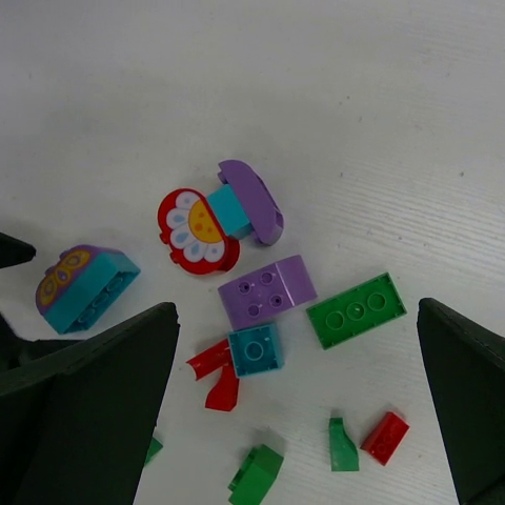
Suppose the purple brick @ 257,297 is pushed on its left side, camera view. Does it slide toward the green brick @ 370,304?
yes
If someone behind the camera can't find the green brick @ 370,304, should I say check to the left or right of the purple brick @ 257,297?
right
